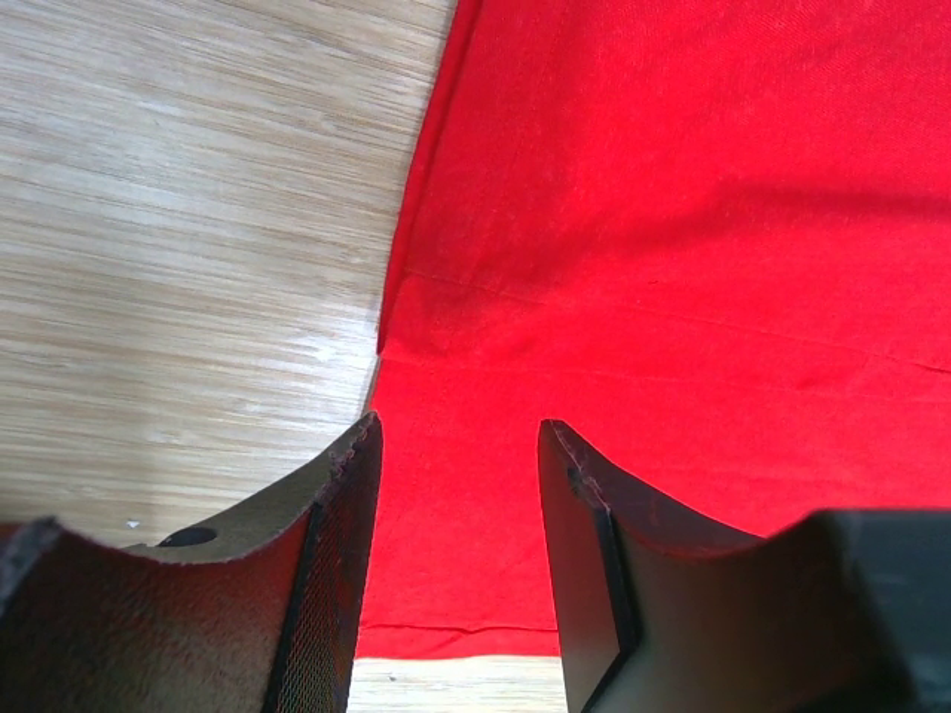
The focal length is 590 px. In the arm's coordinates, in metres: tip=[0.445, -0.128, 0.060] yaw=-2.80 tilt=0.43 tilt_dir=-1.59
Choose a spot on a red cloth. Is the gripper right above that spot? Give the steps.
Red cloth: pixel (672, 245)
Going straight down, the gripper lands at: (441, 352)
Error right in the picture ~ 0.073 m
Error up in the picture ~ 0.033 m
Picture right, in the arm's axes = (cos(yaw), sin(yaw)) = (cos(-2.80), sin(-2.80)) = (-0.942, -0.335)
Picture up, in the arm's axes = (-sin(yaw), cos(yaw)) = (0.335, -0.942)
Move = error right * picture right + error up * picture up = 0.073 * (-0.942, -0.335) + 0.033 * (0.335, -0.942) = (-0.058, -0.056) m
Target = tip + move = (0.445, -0.128) + (-0.058, -0.056) = (0.387, -0.184) m
Length of the move = sqrt((-0.058)**2 + (-0.056)**2) = 0.081 m
Lined up (within 0.02 m)? 0.081 >= 0.02, so no
